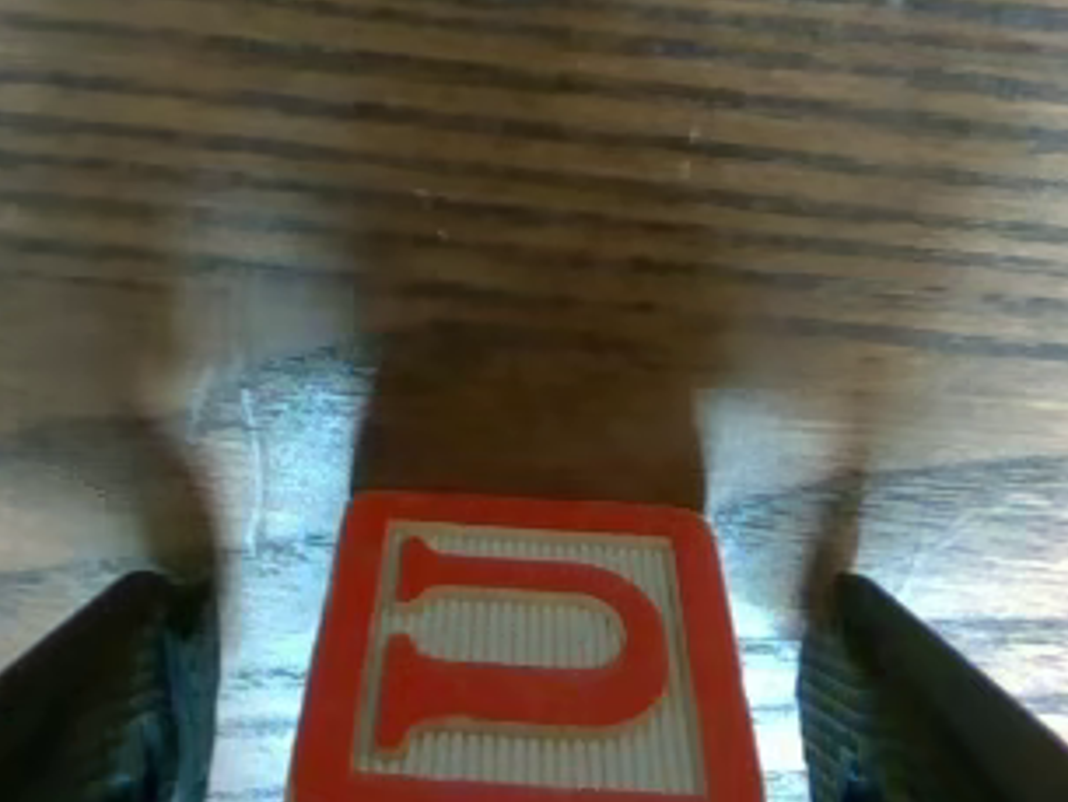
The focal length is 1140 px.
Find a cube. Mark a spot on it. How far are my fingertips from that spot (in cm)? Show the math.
Where the fingertips would meet: at (459, 639), depth ≈ 9.5 cm
Cube: at (523, 702), depth ≈ 7.6 cm
Ahead = object depth − fingertip depth = 7.6 − 9.5 = -1.9 cm
Right of the fingertips ≈ 0.4 cm
Down from the fingertips ≈ -0.2 cm
Distance = √(ahead² + right² + down²) = √((-1.9)² + 0.4² + (-0.2)²) = 2.0 cm
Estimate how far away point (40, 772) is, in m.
0.07
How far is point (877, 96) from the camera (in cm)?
7.6
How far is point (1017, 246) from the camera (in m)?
0.08
